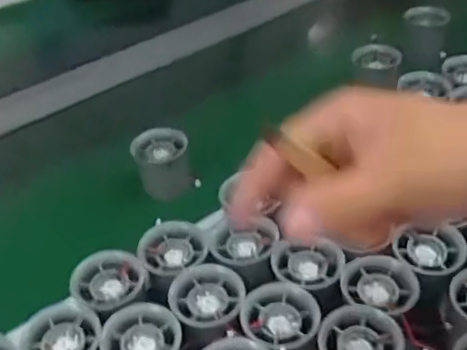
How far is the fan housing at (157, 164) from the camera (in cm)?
60.0
